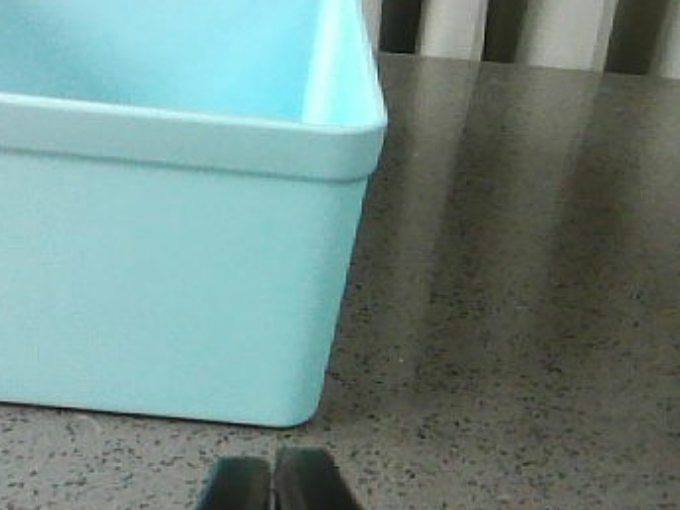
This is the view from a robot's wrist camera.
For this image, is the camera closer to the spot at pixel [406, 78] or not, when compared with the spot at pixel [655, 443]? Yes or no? no
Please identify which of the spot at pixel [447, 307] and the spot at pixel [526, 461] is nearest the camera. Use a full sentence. Between the spot at pixel [526, 461] and the spot at pixel [447, 307], the nearer to the camera turns out to be the spot at pixel [526, 461].
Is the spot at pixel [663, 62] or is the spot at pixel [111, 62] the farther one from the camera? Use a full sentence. Of the pair the spot at pixel [663, 62] and the spot at pixel [111, 62], the one farther out is the spot at pixel [663, 62].
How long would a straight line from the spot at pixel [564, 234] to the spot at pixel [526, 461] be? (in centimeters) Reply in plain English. Straight-line distance, the spot at pixel [564, 234] to the spot at pixel [526, 461]: 18.9 centimeters.
